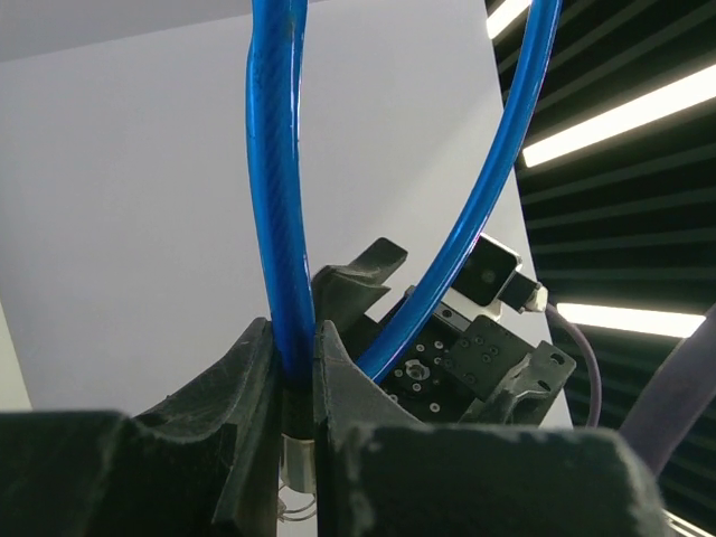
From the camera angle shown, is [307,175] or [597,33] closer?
[307,175]

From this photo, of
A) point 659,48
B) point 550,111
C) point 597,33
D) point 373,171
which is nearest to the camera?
point 373,171

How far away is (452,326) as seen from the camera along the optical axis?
0.31m

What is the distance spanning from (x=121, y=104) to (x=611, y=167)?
2.35 metres

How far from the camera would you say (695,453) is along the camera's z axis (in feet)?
7.99

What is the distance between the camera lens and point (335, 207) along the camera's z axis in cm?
87.6

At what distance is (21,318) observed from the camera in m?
0.71

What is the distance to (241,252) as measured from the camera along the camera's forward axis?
0.81 metres

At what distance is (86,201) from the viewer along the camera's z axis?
748mm

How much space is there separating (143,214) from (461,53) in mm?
648

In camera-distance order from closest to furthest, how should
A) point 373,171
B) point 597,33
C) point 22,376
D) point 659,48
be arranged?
1. point 22,376
2. point 373,171
3. point 659,48
4. point 597,33

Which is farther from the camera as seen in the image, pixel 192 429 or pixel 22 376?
pixel 22 376

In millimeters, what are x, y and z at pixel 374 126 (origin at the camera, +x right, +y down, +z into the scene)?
(27, -258, 891)

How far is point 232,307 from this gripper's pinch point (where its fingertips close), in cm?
68.3

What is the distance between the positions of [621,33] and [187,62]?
2.13 meters

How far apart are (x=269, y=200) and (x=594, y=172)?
109.17 inches

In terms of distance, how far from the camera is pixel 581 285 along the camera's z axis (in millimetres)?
2857

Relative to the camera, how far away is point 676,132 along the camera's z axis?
7.001ft

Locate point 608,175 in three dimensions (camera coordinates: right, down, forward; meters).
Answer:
(1.213, -0.457, 2.479)

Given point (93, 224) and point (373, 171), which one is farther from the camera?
point (373, 171)

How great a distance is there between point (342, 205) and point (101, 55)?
478 millimetres

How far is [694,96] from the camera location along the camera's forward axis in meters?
1.95

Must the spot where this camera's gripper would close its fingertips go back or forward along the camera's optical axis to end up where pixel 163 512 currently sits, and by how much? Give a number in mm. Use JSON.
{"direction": "back", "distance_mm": 101}

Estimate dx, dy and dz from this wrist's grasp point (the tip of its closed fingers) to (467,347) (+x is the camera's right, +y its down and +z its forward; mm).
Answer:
(84, 29, 149)

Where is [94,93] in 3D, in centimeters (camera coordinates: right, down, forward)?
(-43.5, -29.0, 76.0)

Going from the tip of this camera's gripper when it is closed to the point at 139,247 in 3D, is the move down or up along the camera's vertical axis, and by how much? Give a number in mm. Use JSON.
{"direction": "up", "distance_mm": 53}

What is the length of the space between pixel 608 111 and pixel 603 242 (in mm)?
659
